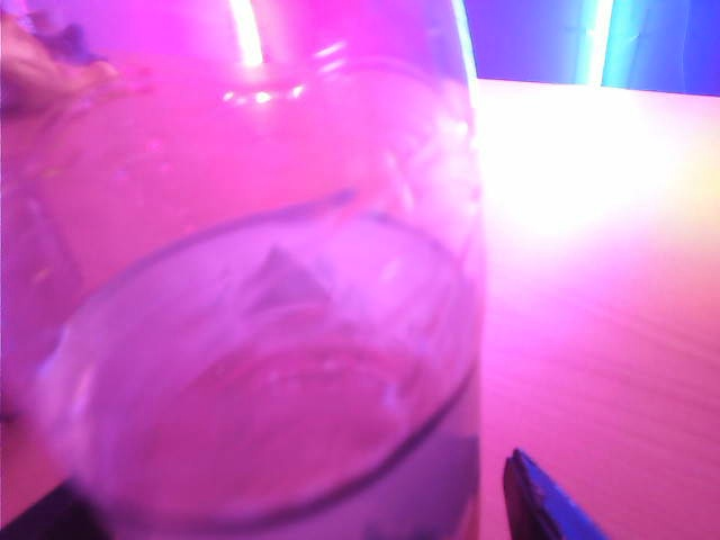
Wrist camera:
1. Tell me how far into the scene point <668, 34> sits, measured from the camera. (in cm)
Around 139.3 centimeters.
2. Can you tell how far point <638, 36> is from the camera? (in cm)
Estimated at 144.0 centimeters.
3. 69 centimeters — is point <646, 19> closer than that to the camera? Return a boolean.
False
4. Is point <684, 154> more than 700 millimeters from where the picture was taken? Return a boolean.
False
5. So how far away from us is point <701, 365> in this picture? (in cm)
Looks like 22.4 centimeters.
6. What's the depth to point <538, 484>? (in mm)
It's about 86 millimeters away.
